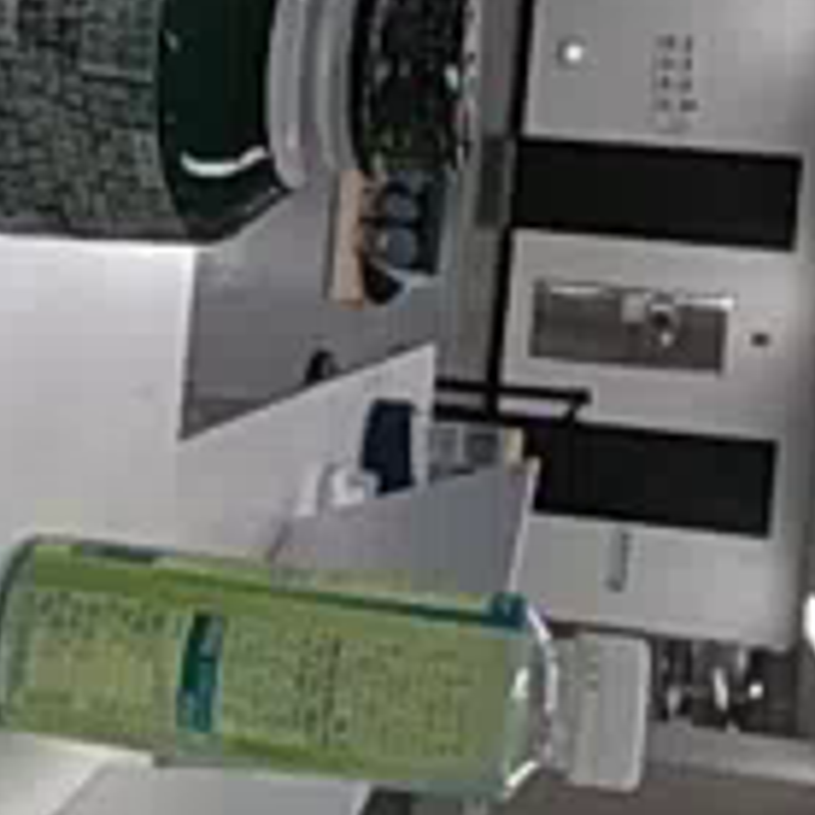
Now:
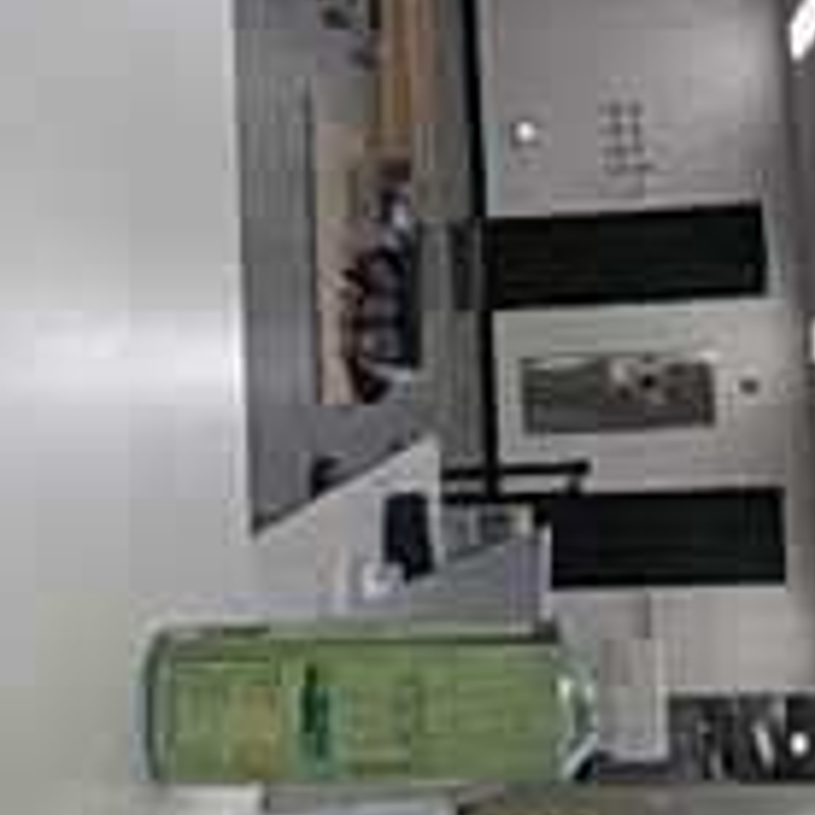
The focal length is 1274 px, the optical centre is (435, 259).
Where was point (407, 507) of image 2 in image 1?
[393, 415]
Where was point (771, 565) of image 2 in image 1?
[755, 519]
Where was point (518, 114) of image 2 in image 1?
[569, 33]
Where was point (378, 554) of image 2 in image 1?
[354, 460]
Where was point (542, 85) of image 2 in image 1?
[598, 6]
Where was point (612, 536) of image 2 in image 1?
[601, 468]
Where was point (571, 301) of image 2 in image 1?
[595, 230]
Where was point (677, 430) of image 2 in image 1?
[682, 373]
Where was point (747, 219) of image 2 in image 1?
[785, 172]
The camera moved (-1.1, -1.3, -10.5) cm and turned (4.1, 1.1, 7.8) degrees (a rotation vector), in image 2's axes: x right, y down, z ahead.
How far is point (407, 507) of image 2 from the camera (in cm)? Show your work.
In image 1: (393, 415)
Lens distortion: small
Corrected for the turn = (393, 415) rotated by (-4.1, -1.1, -7.8) degrees = (396, 514)
Shift in x = 396 - 407 = -11 px
Pixels from centre = 396 - 435 = -39 px
Depth = (focal length * move right - pixels from centre * move ahead) / shift = (1274 * (-1.1) - (-39) * (-10.5)) / (-11) = (-1401.4 - 409.5) / (-11) = -1810.9 / (-11) = 164.6 cm
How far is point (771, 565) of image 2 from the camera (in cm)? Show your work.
In image 1: (755, 519)
Lens distortion: small
Corrected for the turn = (755, 519) rotated by (-4.1, -1.1, -7.8) degrees = (773, 569)
Shift in y = 569 - 565 = 4 px, too small to triangulate
Depth by eye: about 1032.2 cm
